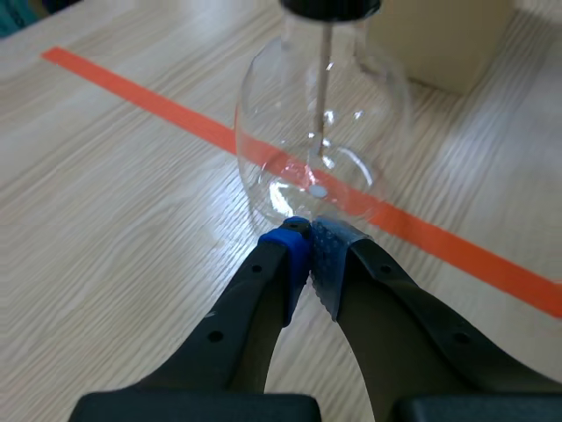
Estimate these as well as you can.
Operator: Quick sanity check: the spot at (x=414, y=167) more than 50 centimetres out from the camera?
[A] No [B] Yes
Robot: [A]
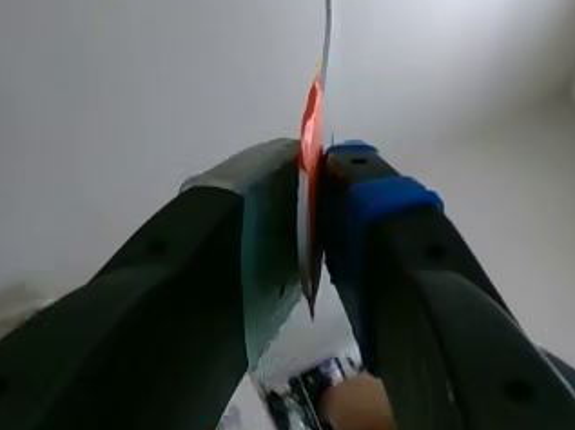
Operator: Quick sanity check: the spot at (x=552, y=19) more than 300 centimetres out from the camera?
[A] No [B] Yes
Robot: [A]
